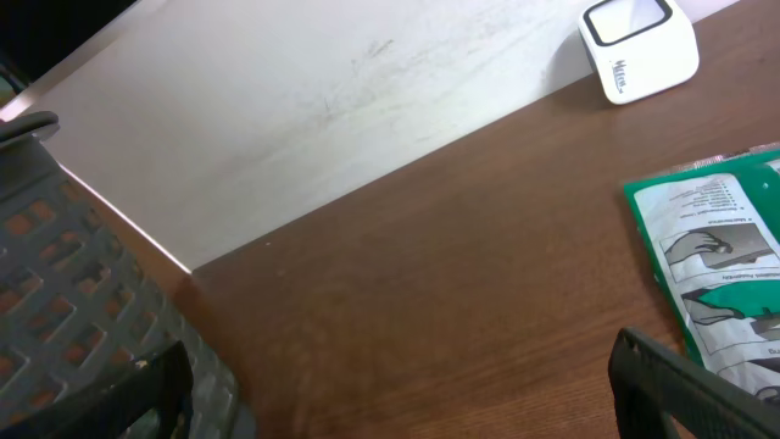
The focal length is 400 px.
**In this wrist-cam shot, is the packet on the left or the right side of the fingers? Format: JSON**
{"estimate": "right"}

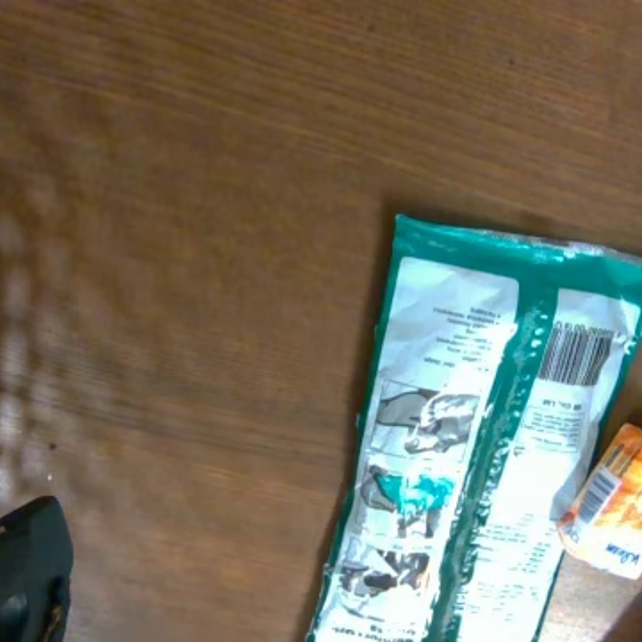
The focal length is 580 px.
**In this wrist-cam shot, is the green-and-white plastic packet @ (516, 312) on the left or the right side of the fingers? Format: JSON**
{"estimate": "right"}

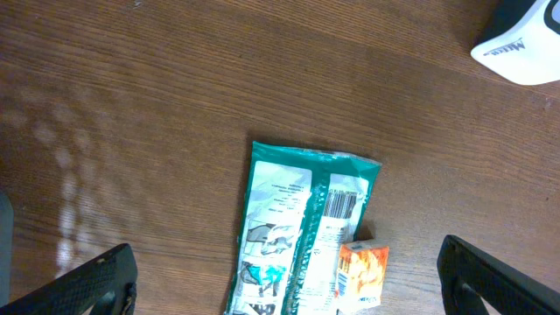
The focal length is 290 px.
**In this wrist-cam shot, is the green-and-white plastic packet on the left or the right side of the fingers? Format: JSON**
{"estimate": "right"}

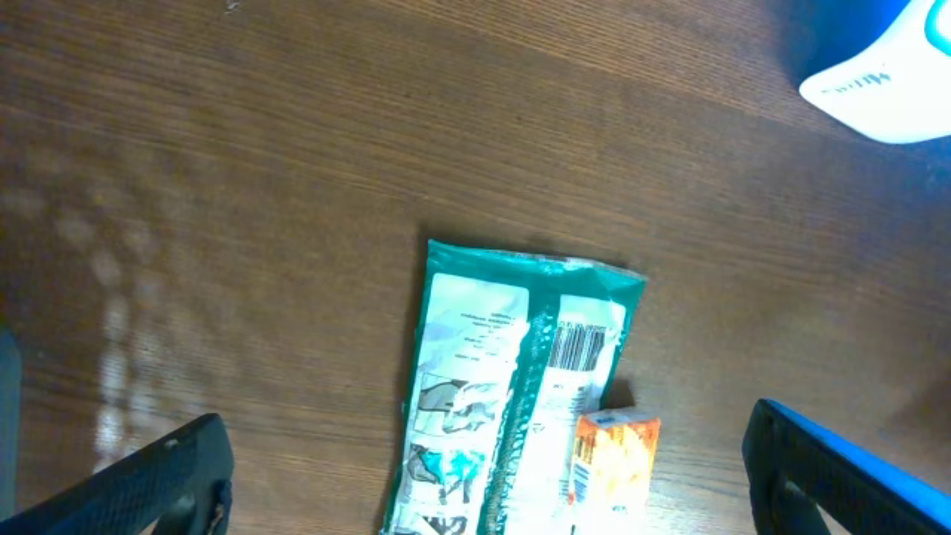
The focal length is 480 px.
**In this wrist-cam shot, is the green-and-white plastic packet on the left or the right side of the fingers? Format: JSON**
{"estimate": "right"}

